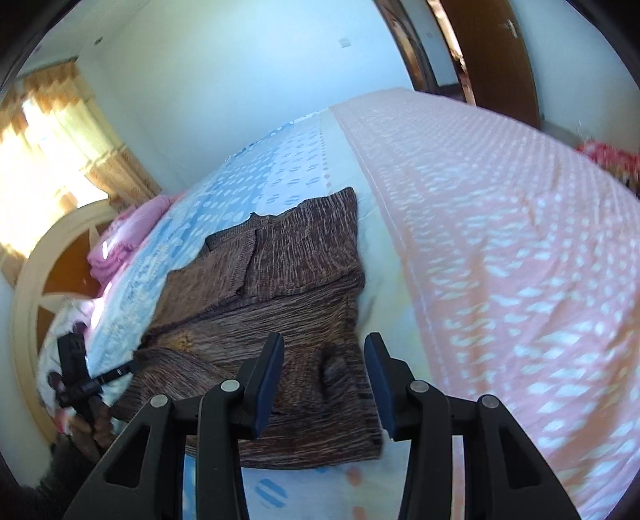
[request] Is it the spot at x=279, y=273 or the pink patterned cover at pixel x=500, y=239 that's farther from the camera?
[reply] The spot at x=279, y=273
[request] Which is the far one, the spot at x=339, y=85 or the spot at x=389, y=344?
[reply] The spot at x=339, y=85
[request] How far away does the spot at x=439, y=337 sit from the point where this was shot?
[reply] 16.3 cm
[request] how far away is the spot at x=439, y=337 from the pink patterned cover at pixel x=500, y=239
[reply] 11.3 cm
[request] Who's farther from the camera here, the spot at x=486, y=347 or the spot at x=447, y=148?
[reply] The spot at x=447, y=148
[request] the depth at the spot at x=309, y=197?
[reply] 41.6 cm
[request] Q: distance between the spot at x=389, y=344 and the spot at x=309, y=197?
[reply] 31.3 cm
